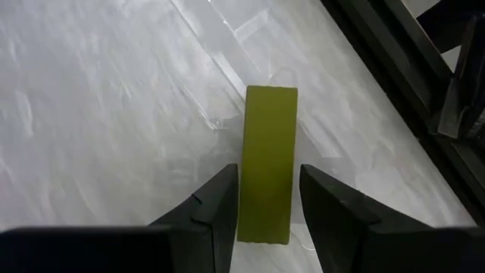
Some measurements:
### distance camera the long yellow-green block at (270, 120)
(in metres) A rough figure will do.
The camera is 0.11 metres from the long yellow-green block at (270, 120).

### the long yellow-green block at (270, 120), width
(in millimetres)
About 23 millimetres across.

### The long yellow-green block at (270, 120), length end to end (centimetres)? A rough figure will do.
About 7 centimetres, I think.

